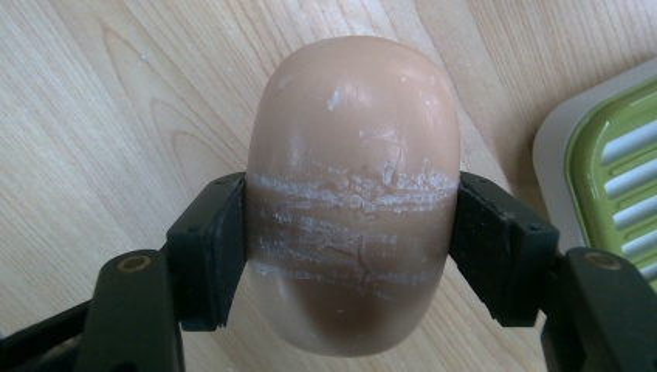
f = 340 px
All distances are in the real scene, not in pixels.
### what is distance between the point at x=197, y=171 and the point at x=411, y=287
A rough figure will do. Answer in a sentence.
The estimated distance from the point at x=411, y=287 to the point at x=197, y=171 is 11 cm.

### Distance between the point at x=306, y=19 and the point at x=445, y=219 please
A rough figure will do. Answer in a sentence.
Between the point at x=306, y=19 and the point at x=445, y=219, the distance is 10 cm.

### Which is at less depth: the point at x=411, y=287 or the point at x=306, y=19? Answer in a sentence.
Checking the point at x=411, y=287 against the point at x=306, y=19, the one with less depth is the point at x=411, y=287.

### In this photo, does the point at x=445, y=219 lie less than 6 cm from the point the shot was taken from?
no

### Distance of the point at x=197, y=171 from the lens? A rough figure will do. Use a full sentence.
The camera's distance to the point at x=197, y=171 comes out to 15 cm.

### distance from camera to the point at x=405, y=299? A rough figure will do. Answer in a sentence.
The point at x=405, y=299 has a depth from the camera of 8 cm.

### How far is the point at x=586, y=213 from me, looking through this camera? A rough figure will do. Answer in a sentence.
The distance between the lens and the point at x=586, y=213 is 13 cm.

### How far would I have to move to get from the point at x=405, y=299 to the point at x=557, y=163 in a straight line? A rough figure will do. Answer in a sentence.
Going straight from the point at x=405, y=299 to the point at x=557, y=163 covers 9 cm.

